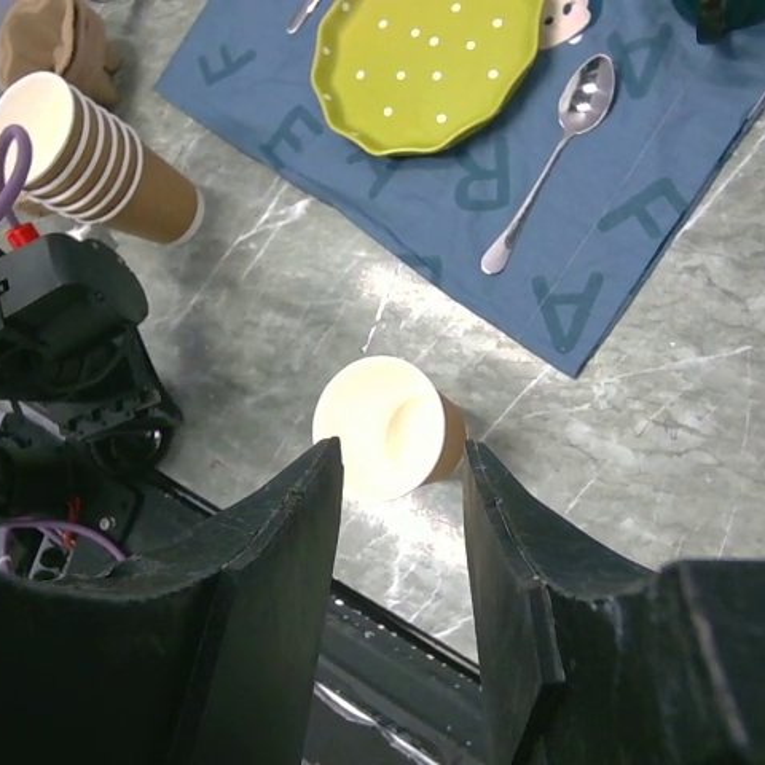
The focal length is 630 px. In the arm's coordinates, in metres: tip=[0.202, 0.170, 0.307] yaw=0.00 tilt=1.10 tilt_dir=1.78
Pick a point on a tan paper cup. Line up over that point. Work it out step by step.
Tan paper cup: at (400, 431)
Spot straight below the gripper: (589, 481)
Error right in the image ≈ -0.105 m
Error up in the image ≈ 0.031 m
Image right, in the arm's axes = (cos(yaw), sin(yaw)) = (cos(0.00), sin(0.00)) = (1.000, 0.000)
Image up, in the arm's axes = (-sin(yaw), cos(yaw)) = (0.000, 1.000)
Move = error right × image right + error up × image up = -0.105 × (1.000, 0.000) + 0.031 × (0.000, 1.000) = (-0.105, 0.031) m
Target = tip + move = (0.202, 0.170) + (-0.105, 0.031) = (0.097, 0.201) m
Length of the move = √((-0.105)² + 0.031²) = 0.109 m
Already lined up (within 0.02 m)? 0.109 ≥ 0.02, so no
